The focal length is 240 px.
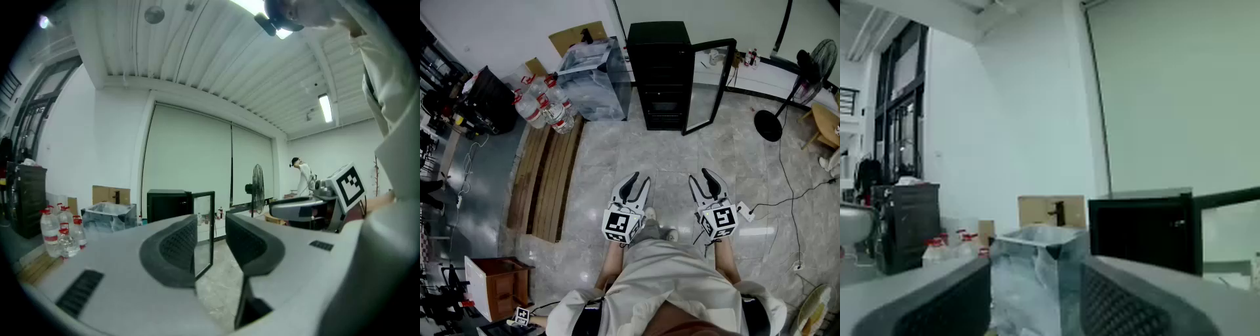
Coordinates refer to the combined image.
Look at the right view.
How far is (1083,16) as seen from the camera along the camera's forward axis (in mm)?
1716

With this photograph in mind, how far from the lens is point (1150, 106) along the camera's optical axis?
5.001ft

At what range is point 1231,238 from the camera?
684 millimetres

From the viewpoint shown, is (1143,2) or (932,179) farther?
(932,179)

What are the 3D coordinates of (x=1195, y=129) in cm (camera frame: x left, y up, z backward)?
(-91.6, 22.4, -136.8)

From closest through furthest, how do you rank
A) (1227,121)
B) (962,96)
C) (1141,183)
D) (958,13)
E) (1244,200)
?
(1244,200) < (1227,121) < (1141,183) < (958,13) < (962,96)

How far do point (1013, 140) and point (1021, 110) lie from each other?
261mm

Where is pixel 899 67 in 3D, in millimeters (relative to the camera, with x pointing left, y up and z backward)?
(3094, 2016, -4087)

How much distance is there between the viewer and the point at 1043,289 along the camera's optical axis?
1.18 meters

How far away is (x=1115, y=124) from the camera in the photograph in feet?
5.48

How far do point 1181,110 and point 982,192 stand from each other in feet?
5.85

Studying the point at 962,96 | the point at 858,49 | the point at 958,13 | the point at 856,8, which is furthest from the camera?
the point at 858,49

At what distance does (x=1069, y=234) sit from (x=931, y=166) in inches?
79.48

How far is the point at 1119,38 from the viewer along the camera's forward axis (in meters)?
1.61

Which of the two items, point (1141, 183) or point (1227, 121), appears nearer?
point (1227, 121)

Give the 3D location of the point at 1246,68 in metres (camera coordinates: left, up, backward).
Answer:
(-1.211, 0.564, -1.158)

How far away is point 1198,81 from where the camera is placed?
1.33 metres

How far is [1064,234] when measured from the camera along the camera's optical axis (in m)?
1.55

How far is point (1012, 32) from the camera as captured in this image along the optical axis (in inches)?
77.43

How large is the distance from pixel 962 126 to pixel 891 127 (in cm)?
286.4

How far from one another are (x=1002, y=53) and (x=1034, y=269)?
1.83m

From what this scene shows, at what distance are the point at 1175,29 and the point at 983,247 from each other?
2.10m

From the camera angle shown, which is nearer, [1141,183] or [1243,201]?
[1243,201]
